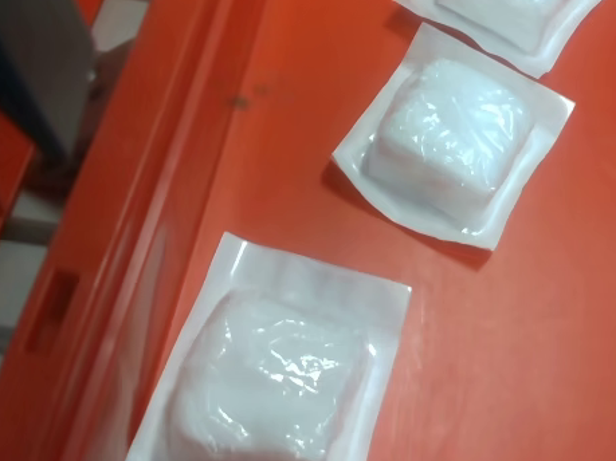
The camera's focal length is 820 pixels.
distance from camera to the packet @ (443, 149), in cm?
About 29.3 cm

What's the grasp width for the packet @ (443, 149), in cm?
About 6.8 cm

